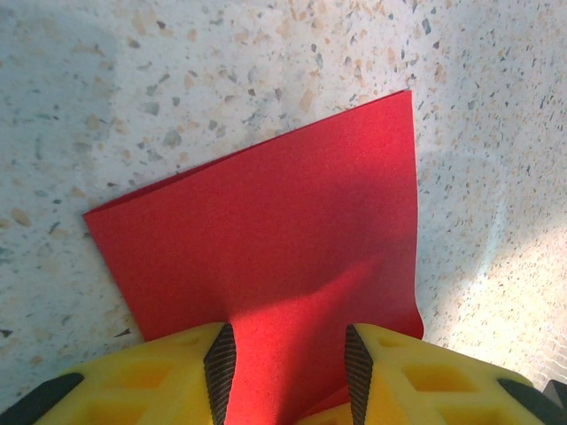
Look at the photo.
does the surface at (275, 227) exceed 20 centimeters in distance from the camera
nope
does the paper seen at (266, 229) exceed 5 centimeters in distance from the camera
yep
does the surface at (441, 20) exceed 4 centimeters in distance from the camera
yep
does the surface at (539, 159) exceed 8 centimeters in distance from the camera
yep
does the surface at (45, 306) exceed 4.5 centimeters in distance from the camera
yep
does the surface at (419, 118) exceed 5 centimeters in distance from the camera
yep
